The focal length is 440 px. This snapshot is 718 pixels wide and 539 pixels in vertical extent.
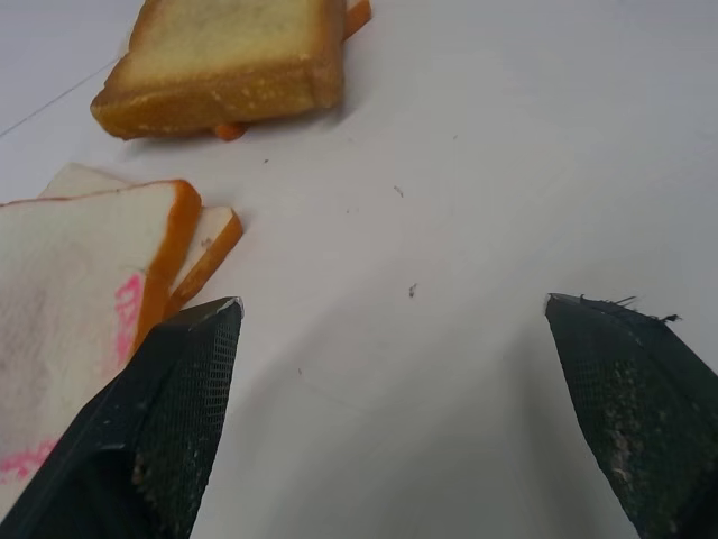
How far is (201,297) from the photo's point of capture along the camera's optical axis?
0.163 metres

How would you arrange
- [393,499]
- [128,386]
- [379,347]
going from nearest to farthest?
1. [128,386]
2. [393,499]
3. [379,347]

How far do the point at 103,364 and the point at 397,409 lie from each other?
0.315 feet

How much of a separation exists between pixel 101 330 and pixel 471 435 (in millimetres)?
123

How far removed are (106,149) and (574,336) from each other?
233 mm

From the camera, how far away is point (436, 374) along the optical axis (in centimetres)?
12.7

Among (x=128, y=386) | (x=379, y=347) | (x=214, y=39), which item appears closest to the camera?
(x=128, y=386)

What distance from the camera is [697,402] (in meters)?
0.060

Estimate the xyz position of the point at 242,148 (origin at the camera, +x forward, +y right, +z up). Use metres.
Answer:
(0.198, -0.052, 0.055)

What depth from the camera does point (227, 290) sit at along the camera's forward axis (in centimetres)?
16.3

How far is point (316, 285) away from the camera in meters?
0.153

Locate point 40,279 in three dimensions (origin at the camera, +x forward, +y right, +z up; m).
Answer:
(0.168, -0.122, -0.003)

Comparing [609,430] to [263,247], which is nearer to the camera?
[609,430]

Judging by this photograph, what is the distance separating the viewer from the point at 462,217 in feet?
0.501

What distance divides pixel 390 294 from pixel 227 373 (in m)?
0.064

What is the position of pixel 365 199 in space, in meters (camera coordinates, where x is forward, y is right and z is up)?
(0.168, 0.002, 0.027)

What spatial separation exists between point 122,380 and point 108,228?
120 mm

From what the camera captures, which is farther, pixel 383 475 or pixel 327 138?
pixel 327 138

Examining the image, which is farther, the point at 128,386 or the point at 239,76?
the point at 239,76

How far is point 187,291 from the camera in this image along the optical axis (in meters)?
0.160

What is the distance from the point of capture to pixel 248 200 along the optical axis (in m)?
0.182

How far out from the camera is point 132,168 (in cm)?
21.0
